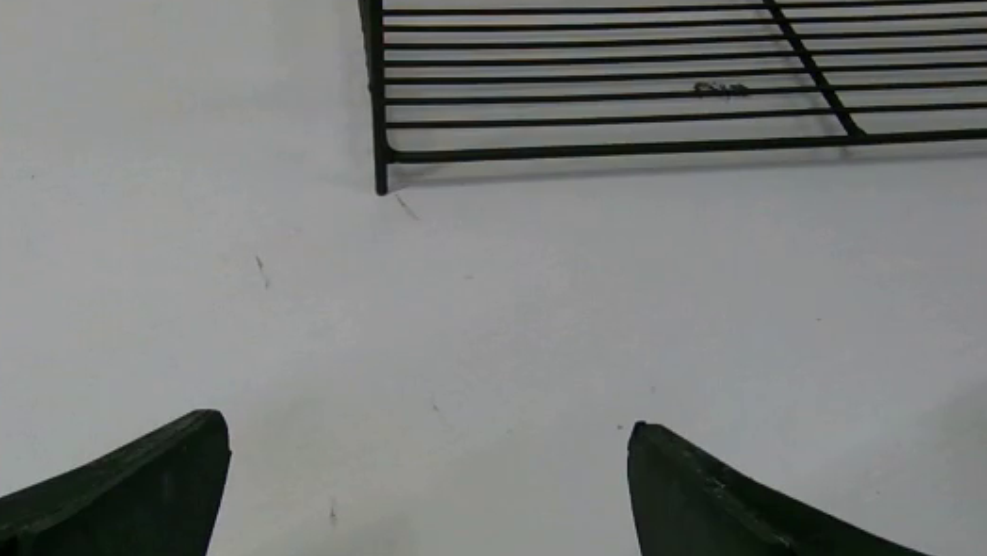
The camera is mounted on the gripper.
[INFO] the rack near (865, 57) horizontal offset from tool tip: right by 21.9 cm
[INFO] fingertip approach offset of the rack near (865, 57): 28.4 cm
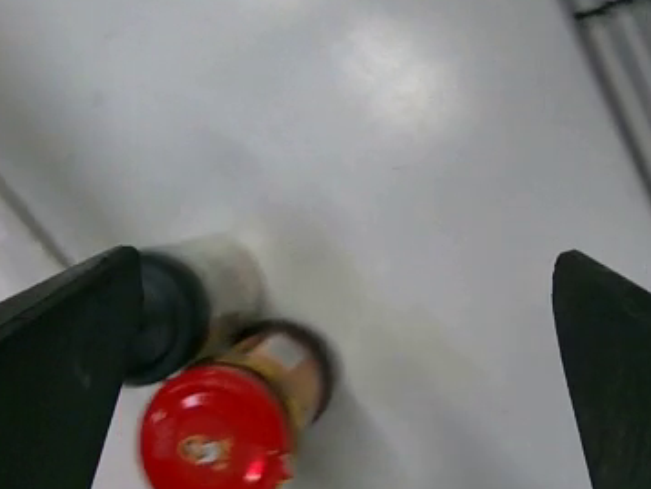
[INFO] the red-lidded jar near (223, 424) horizontal offset from tool tip: left by 5.6 cm
[INFO] fingertip approach offset of the red-lidded jar near (223, 424): 2.9 cm
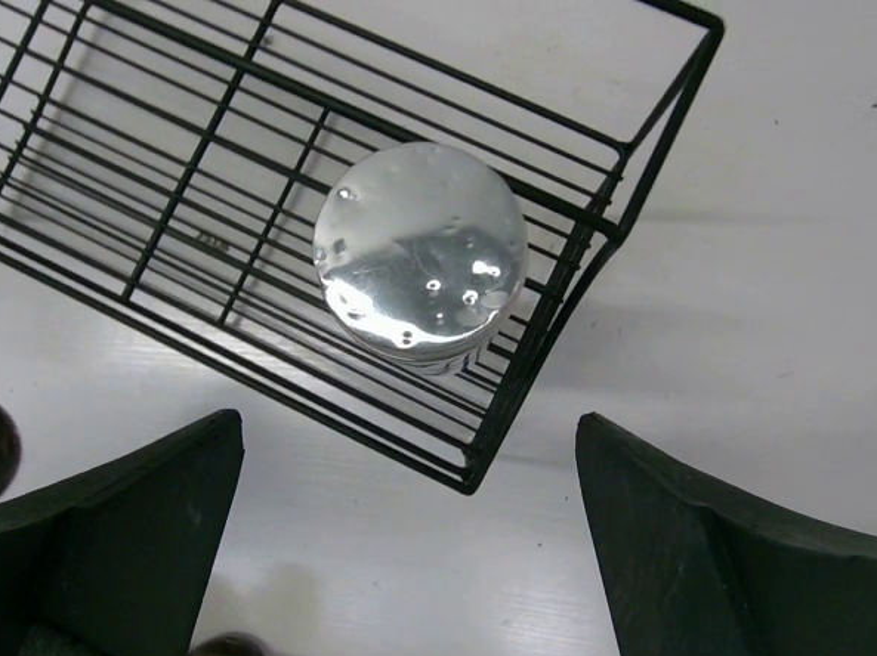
[INFO] the rack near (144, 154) horizontal offset from tool tip: left by 22.4 cm
[INFO] fingertip approach offset of the rack: 33.3 cm
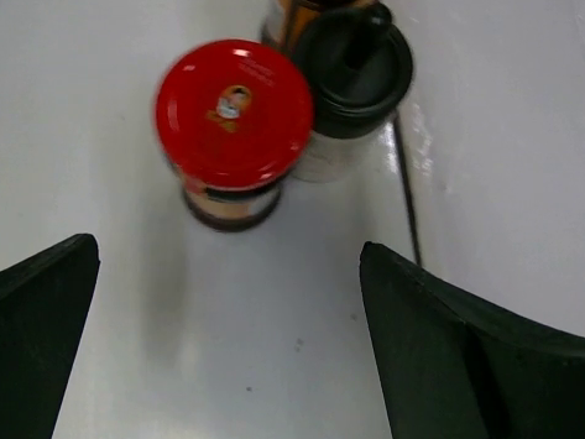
[INFO] fingertip approach offset of the red-lidded jar near (234, 103): 7.5 cm
